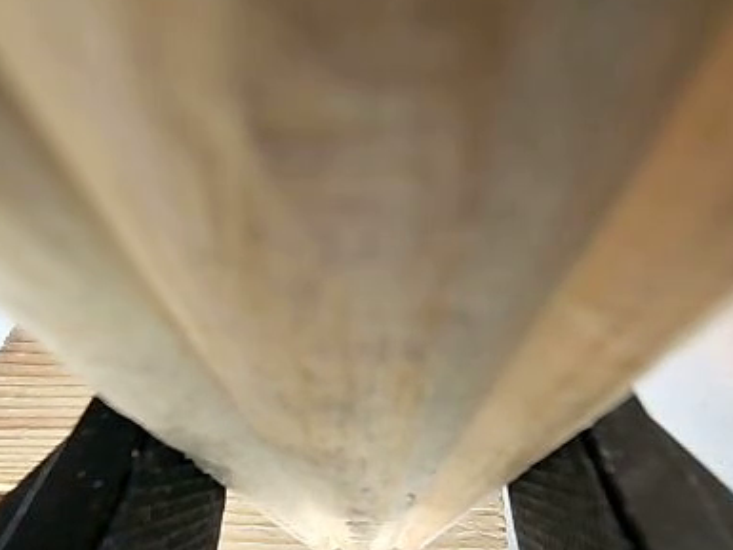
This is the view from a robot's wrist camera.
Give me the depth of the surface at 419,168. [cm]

In camera coordinates, the surface at 419,168 has a depth of 4.0 cm.

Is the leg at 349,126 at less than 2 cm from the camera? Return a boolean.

False

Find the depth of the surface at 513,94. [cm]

The distance between the lens and the surface at 513,94 is 3.7 cm.

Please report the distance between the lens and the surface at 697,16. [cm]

The surface at 697,16 has a depth from the camera of 3.6 cm.

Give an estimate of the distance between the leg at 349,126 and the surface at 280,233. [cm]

The leg at 349,126 and the surface at 280,233 are 1.0 cm apart.

